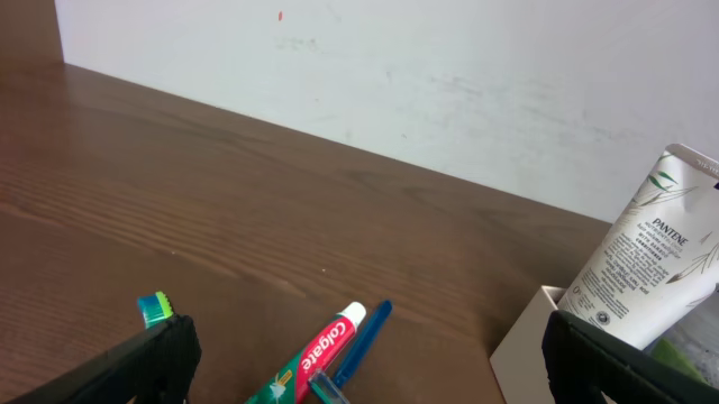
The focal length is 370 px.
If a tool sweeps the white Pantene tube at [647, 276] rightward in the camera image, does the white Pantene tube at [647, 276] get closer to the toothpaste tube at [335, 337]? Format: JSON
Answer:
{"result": "no"}
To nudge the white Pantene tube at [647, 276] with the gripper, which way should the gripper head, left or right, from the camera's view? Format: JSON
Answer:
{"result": "right"}
